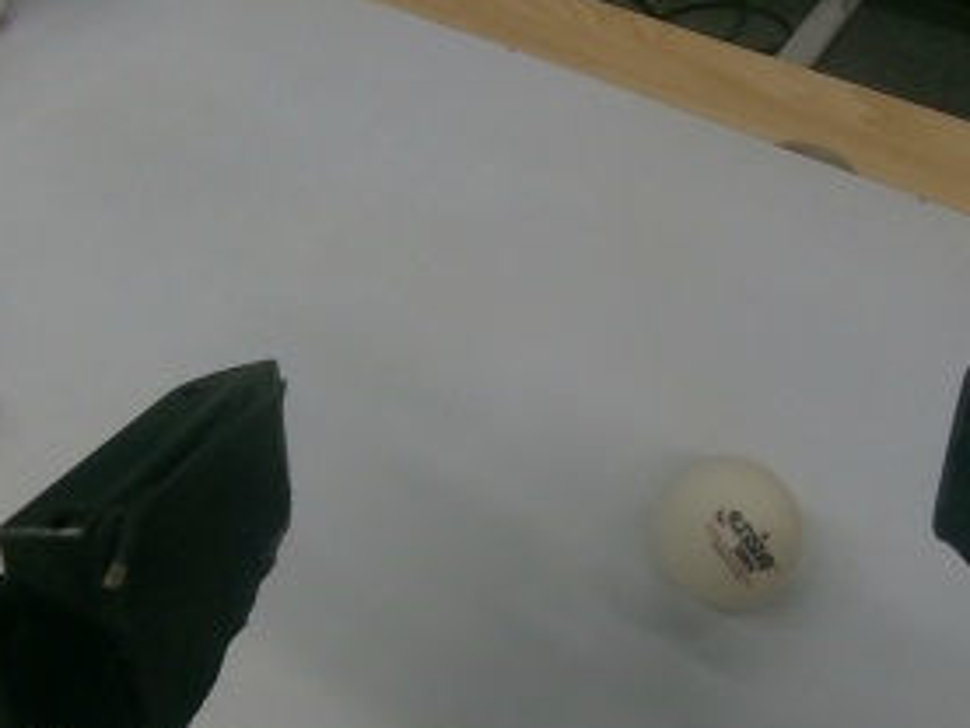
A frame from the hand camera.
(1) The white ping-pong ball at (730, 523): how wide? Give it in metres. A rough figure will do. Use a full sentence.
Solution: The true width of the white ping-pong ball at (730, 523) is 0.04 metres.
